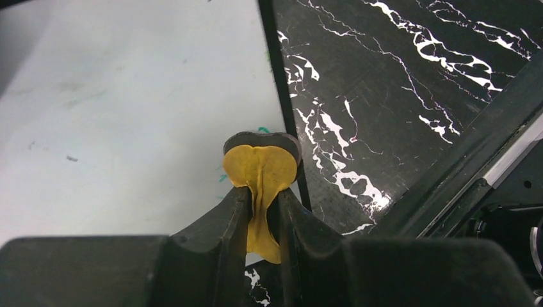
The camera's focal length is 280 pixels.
Question: For this image, determine the depth of the spot at <534, 137>. (in cm) Leave out the unit.
Answer: 24.4

Question: For this image, determine the depth of the spot at <122, 115>. (in cm) Leave out the unit.
Answer: 10.7

Question: For this image, determine the depth of the spot at <77, 288>. (in cm) Leave out the unit.
Answer: 2.9

Question: For this image, determine the depth of the spot at <435, 13>. (in cm) Leave out the unit.
Answer: 27.8

Question: For this image, determine the depth of the spot at <266, 165>. (in cm) Leave out the unit.
Answer: 12.3

Question: For this image, determine the depth of the spot at <266, 89>. (in cm) Leave out the unit.
Answer: 11.5

Question: Depth estimate for the spot at <358, 224>, please. (in cm) Leave out the unit.
Answer: 23.1

